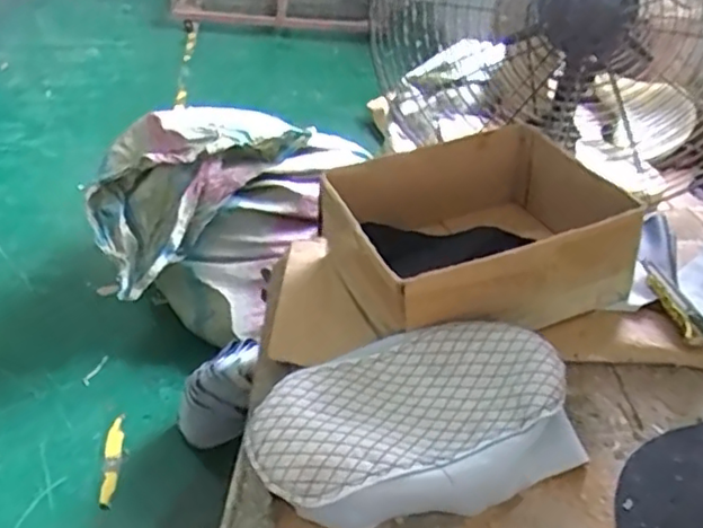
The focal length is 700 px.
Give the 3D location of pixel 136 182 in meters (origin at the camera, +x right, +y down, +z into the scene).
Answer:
(-0.562, -0.214, 1.838)

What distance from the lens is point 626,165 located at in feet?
5.039

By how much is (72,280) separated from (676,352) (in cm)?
180.6

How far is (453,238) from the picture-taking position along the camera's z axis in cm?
101.2

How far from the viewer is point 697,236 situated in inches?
39.69

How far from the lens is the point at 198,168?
5.833ft

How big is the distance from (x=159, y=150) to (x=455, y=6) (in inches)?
38.05

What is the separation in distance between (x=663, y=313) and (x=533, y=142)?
29.8cm

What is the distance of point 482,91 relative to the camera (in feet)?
7.674

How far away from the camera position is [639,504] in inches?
26.79

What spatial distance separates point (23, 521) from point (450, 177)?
1149 millimetres

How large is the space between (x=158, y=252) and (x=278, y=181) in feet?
1.127

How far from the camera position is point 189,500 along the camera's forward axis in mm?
1536

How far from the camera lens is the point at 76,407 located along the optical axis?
5.767ft

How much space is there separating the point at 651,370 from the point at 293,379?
16.45 inches

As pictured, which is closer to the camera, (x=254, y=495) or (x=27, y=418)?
(x=254, y=495)

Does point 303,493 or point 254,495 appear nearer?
point 303,493

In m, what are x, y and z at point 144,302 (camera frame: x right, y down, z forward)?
(-0.606, 0.114, 2.062)

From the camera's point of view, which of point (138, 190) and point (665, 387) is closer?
point (665, 387)

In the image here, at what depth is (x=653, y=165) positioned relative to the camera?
4.711 ft

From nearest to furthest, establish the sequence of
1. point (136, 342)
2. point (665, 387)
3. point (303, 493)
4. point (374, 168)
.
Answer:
point (303, 493) < point (665, 387) < point (374, 168) < point (136, 342)

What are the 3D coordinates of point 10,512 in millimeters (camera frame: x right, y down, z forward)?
(-718, 523, 1487)

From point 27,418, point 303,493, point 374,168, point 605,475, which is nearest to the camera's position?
point 303,493
